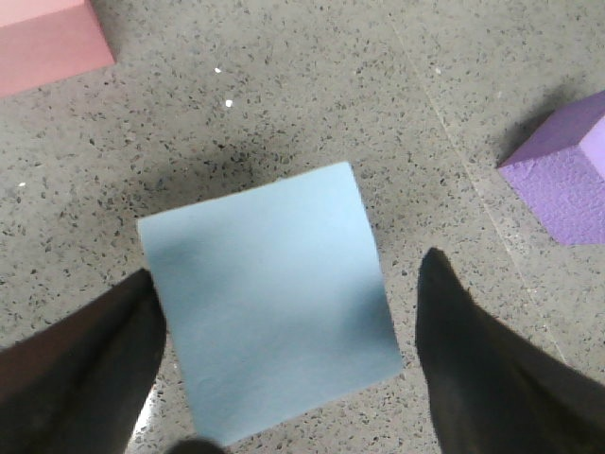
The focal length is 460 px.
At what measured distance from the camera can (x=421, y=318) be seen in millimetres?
113

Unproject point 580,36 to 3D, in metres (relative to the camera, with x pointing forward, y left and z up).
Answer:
(0.292, -0.173, 0.106)

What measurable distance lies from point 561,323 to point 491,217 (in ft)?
0.245

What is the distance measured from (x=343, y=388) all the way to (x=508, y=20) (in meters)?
0.253

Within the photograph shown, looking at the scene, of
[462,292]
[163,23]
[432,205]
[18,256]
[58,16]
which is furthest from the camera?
[432,205]

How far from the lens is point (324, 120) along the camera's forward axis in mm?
251

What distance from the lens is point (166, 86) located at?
0.235 m

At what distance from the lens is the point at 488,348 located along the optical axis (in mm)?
83

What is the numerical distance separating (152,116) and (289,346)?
0.156 metres

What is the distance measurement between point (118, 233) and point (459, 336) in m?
0.178

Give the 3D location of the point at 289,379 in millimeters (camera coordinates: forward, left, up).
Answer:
(118, 3, -44)

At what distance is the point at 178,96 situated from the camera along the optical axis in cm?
23.5

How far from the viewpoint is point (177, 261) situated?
0.114 meters

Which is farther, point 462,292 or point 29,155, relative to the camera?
point 29,155

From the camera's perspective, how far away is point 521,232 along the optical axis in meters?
0.271

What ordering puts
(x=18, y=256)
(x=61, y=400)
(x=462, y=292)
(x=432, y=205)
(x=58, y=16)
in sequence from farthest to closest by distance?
(x=432, y=205) > (x=18, y=256) > (x=58, y=16) > (x=462, y=292) > (x=61, y=400)

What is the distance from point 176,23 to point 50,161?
92mm

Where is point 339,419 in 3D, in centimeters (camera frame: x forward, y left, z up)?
(24.0, -1.9, -11.0)

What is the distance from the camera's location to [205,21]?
24.2 cm

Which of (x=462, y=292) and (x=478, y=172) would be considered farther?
(x=478, y=172)

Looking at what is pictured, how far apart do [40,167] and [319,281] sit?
6.49 inches

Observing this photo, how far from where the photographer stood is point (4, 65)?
19.2cm

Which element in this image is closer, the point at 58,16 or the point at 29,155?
the point at 58,16
